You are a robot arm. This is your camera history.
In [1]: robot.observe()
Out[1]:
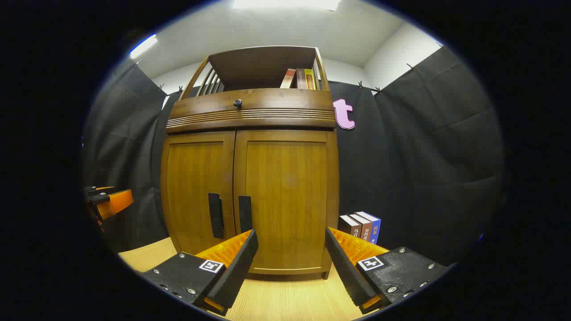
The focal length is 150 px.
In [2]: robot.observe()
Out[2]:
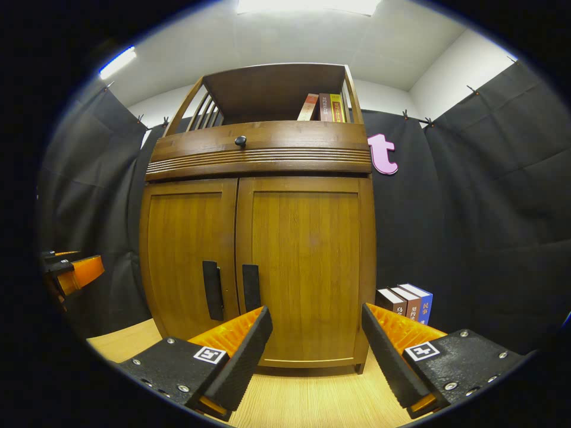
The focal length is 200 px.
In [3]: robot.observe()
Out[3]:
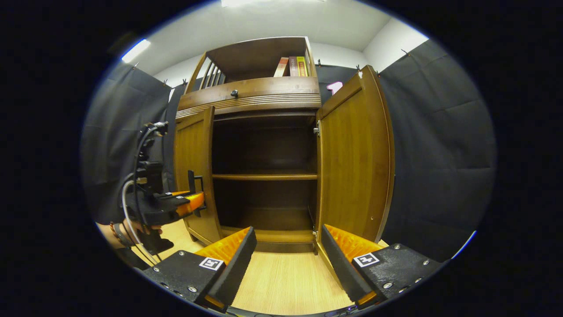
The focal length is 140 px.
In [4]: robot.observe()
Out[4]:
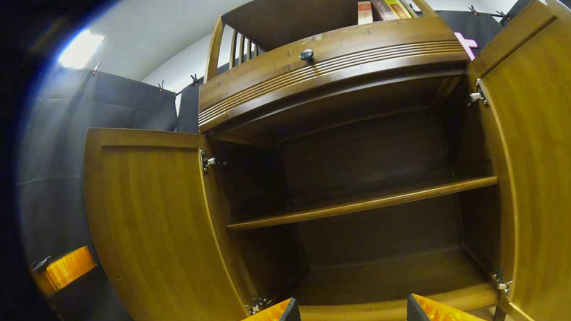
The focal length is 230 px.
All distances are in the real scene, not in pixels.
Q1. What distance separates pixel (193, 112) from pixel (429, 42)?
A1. 52.9 in

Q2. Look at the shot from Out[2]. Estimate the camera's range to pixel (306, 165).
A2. 15.4 in

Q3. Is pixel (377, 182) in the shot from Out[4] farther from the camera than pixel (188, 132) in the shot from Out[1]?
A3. yes

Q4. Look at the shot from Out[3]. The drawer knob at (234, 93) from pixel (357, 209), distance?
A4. 20.3 in

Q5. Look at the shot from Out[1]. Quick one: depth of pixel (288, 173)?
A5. 14.7 in

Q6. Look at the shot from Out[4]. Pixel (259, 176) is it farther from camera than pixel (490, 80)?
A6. yes

